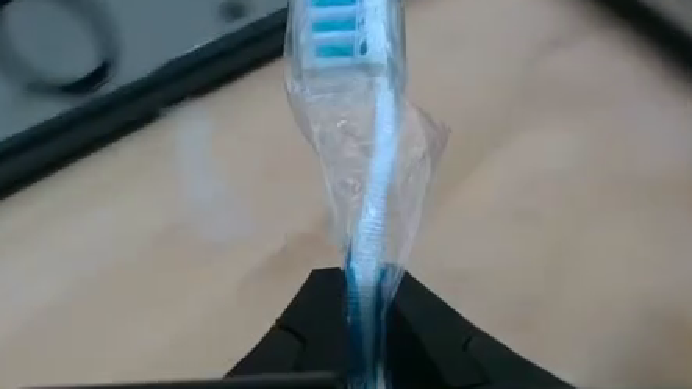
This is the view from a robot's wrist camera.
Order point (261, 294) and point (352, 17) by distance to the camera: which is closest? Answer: Point (352, 17) is closest.
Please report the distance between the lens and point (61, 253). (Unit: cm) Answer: I'd estimate 24.5 cm.
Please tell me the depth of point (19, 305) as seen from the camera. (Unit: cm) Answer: Roughly 22.6 cm.
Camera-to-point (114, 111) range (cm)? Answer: Roughly 28.4 cm.
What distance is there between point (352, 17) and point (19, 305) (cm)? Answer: They're about 21.5 cm apart.
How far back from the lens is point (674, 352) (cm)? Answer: The depth is 34.0 cm.
